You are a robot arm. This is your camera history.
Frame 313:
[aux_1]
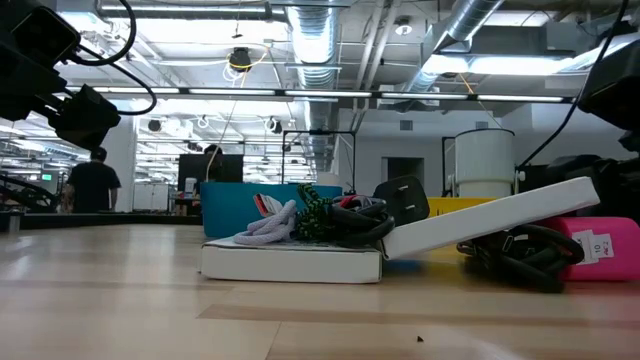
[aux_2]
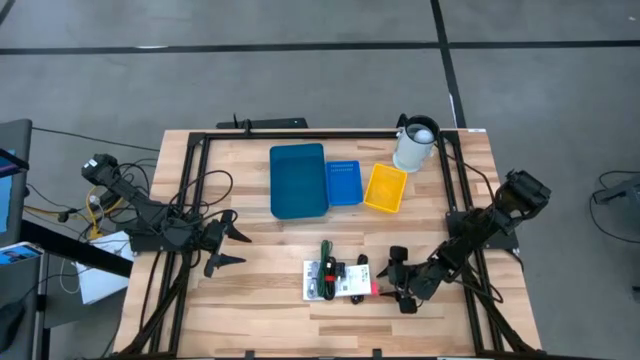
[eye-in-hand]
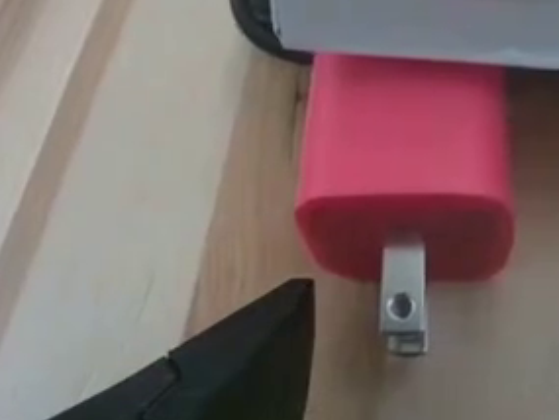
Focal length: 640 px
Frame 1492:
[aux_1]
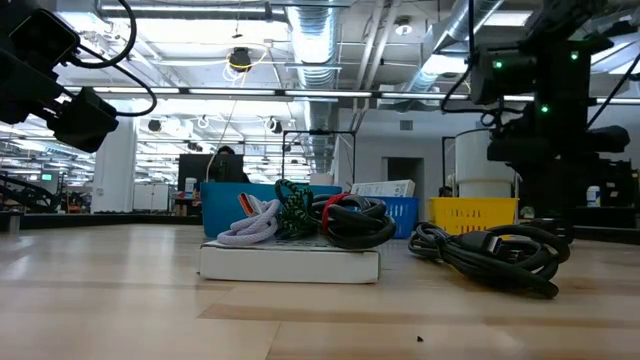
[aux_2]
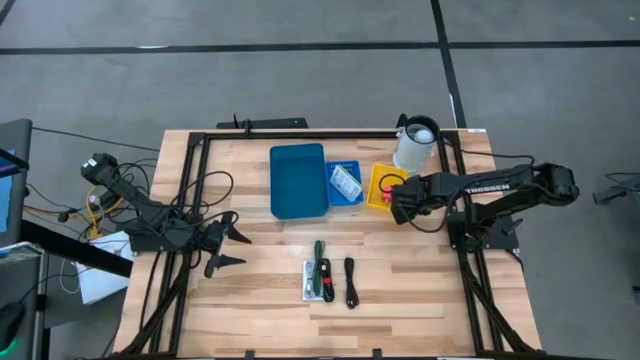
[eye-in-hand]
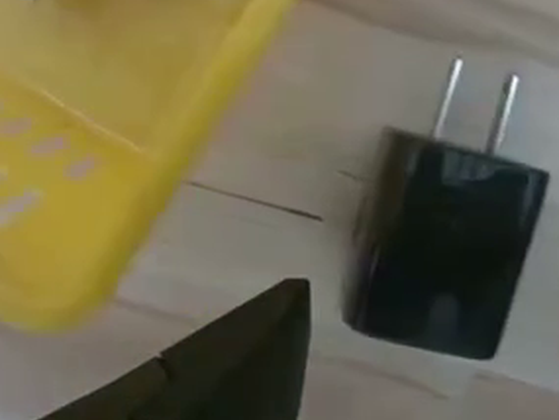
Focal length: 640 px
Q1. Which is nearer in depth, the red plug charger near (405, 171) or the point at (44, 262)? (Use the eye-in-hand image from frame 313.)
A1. the red plug charger near (405, 171)

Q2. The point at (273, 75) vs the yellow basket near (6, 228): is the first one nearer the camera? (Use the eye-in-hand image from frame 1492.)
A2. no

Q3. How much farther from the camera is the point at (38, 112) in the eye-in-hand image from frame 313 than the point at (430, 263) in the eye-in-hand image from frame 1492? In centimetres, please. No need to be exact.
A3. 4 centimetres

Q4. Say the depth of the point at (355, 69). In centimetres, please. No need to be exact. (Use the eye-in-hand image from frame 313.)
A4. 10 centimetres

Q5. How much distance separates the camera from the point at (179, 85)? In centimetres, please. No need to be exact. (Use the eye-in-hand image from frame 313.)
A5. 15 centimetres

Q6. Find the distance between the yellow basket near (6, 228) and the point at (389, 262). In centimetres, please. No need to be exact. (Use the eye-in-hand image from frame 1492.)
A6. 6 centimetres

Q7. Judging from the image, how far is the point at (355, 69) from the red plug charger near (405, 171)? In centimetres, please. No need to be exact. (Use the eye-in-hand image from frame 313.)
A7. 2 centimetres

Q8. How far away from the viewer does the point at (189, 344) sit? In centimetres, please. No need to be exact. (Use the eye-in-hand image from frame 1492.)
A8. 8 centimetres

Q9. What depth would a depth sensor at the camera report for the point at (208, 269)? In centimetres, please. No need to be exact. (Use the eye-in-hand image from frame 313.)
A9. 13 centimetres

